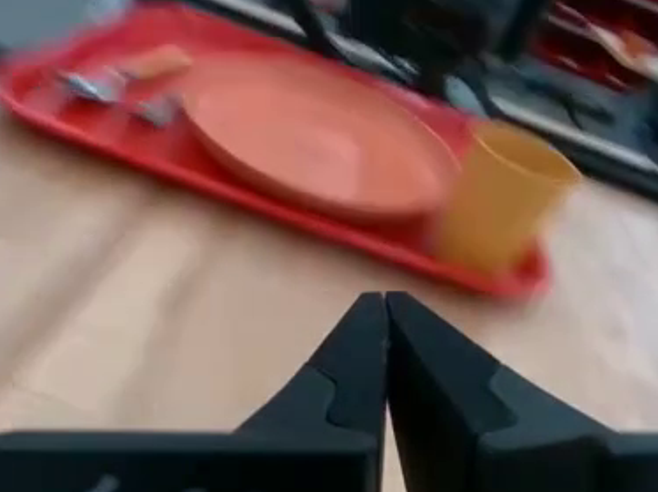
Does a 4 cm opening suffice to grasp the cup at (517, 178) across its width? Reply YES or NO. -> NO
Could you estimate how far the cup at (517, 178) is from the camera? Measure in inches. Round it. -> 14 in
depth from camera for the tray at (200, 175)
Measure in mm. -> 387 mm
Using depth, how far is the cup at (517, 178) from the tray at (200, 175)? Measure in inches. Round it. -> 8 in
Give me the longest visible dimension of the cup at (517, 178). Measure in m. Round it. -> 0.10 m
